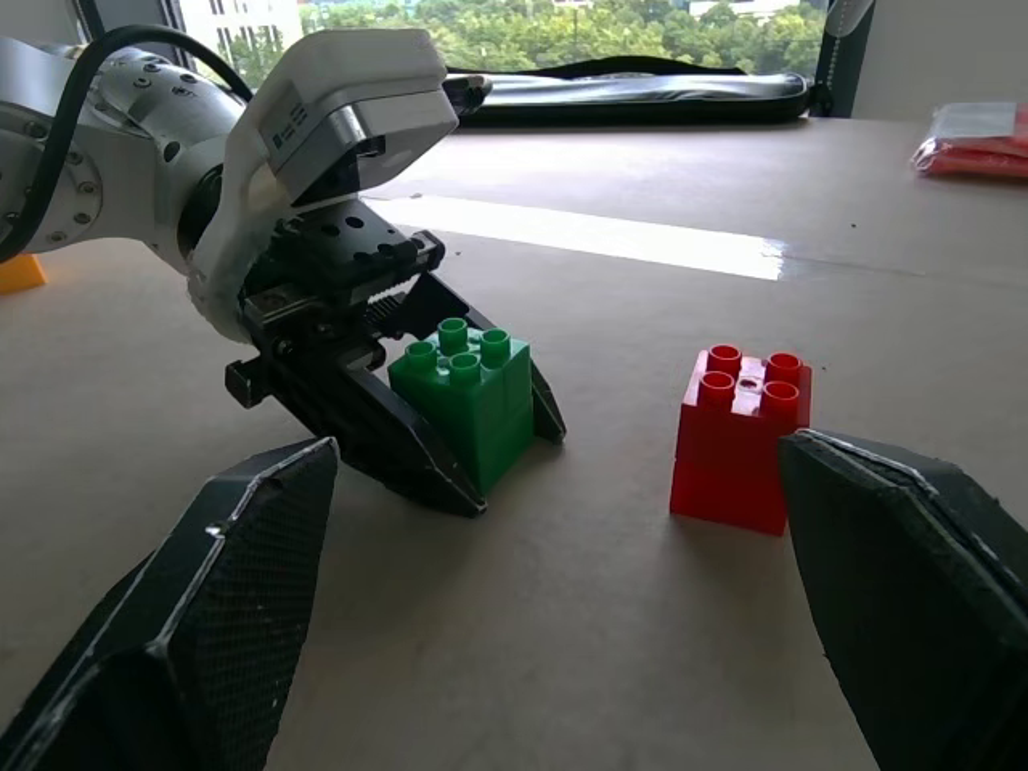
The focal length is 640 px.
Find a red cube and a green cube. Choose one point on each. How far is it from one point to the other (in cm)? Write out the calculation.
Red cube: pixel (739, 439), depth: about 16.0 cm
Green cube: pixel (468, 394), depth: about 18.1 cm
Difference in the image plane: about 7.0 cm
Depth difference = 18.1 - 16.0 = 2.1 cm
Distance = sqrt(difference in the image plane^2 + depth difference^2) = sqrt(7.0^2 + 2.1^2) = 7.3 cm
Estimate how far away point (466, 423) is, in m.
0.18
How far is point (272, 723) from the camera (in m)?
0.07
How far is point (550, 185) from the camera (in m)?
0.46
